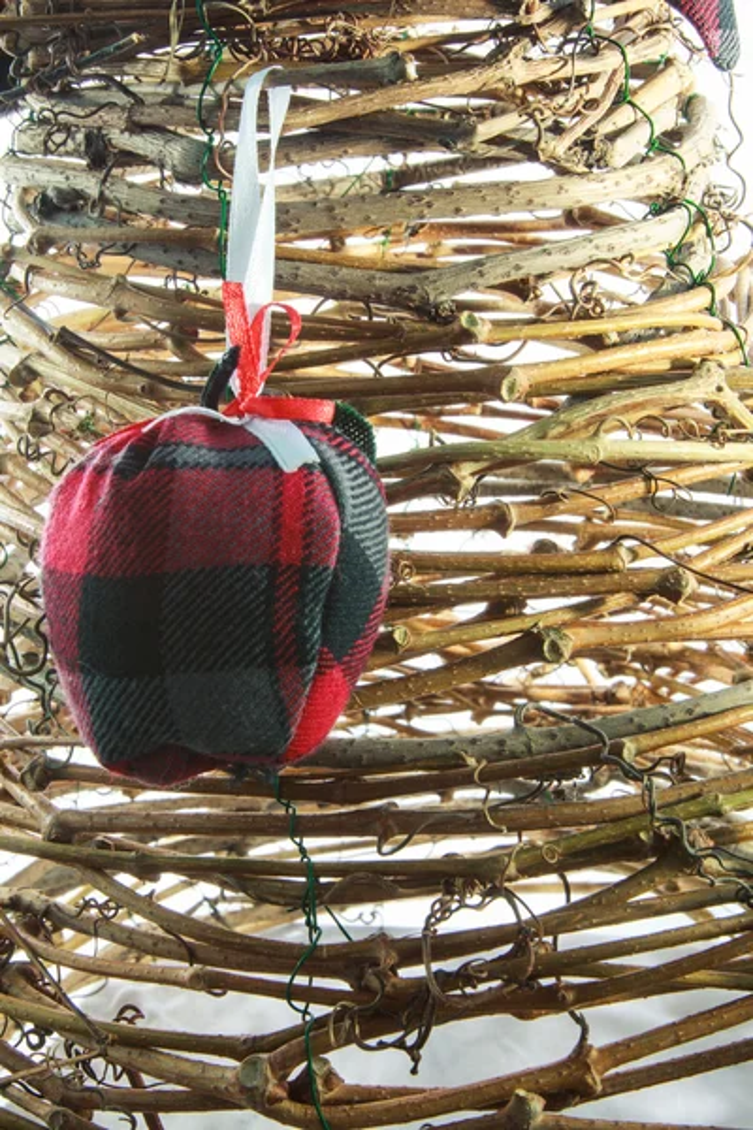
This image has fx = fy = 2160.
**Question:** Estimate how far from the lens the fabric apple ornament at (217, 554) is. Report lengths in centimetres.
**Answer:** 46.0

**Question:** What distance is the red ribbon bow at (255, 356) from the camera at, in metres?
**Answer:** 0.495

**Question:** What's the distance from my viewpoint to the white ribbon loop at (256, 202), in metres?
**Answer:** 0.493

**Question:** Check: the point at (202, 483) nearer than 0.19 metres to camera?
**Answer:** no

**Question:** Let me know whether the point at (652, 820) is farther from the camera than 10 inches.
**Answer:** yes

